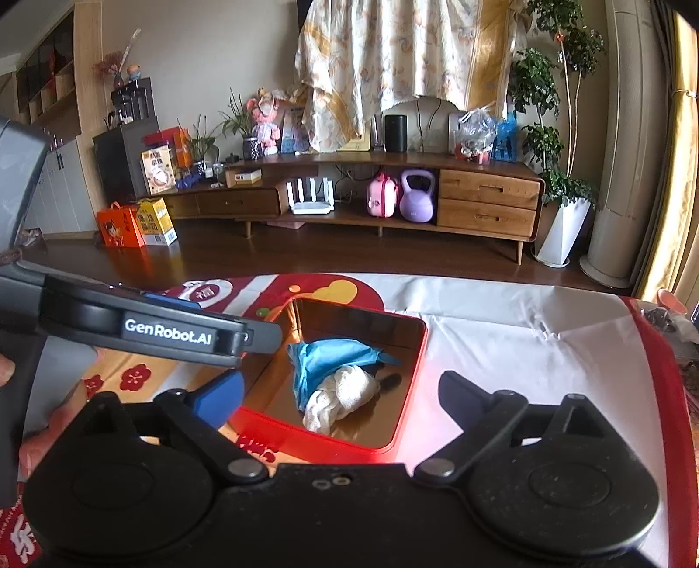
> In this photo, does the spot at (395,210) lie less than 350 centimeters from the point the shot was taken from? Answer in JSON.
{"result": true}
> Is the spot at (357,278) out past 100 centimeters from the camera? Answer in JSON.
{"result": false}
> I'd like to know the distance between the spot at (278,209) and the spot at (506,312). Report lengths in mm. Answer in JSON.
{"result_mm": 1493}
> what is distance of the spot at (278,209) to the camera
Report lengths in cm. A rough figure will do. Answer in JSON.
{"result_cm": 173}
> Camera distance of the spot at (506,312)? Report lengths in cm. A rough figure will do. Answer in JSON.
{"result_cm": 47}
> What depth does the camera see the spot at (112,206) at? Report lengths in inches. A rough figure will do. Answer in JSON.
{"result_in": 76}
